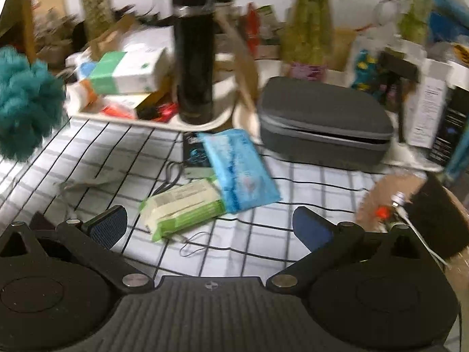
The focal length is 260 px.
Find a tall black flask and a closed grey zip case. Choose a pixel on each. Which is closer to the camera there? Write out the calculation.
Tall black flask: pixel (194, 54), depth ≈ 35.3 cm
Closed grey zip case: pixel (323, 125), depth ≈ 30.9 cm
Compare the depths: 30.9 < 35.3
Closer: closed grey zip case
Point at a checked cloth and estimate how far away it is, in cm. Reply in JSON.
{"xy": [45, 162], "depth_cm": 37.3}
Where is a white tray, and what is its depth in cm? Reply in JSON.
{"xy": [217, 120], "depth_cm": 43.4}
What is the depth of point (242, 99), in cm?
46.9
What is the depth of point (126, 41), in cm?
52.9
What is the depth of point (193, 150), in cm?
35.8
